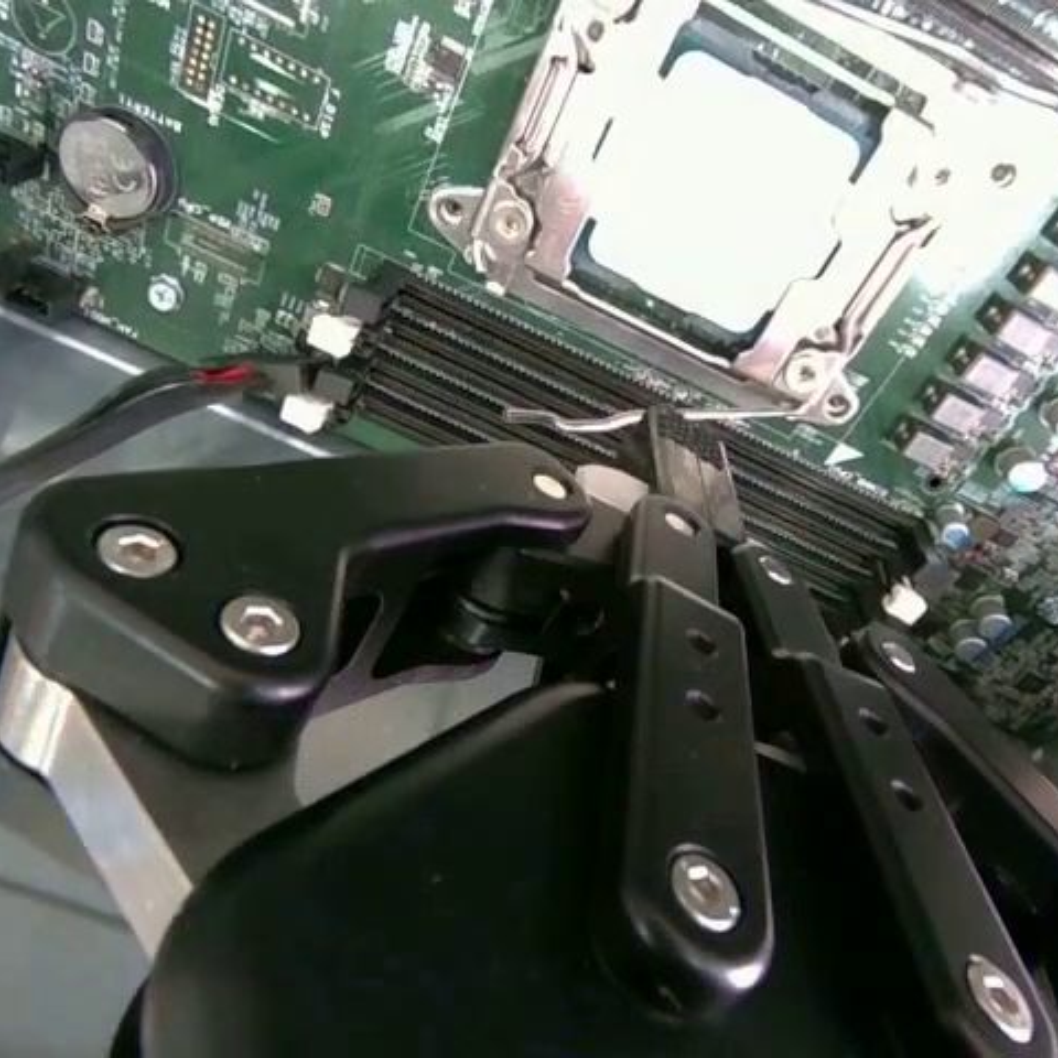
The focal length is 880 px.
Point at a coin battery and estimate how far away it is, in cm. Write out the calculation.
Pixel: (102, 162)
Opposite edges: (68, 188), (163, 141)
Size in pixels = √((163 − 68)² + (188 − 141)²) = 106 px
Real size ≈ 2.3 cm
Distance from the camera = focal length × real size / size in pixels = 880 × 2.3 / 106 = 19.1 cm
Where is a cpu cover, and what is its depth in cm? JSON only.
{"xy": [525, 164], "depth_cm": 16.9}
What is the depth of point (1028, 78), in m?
0.157
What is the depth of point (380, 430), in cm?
20.9
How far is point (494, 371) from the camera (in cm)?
19.7
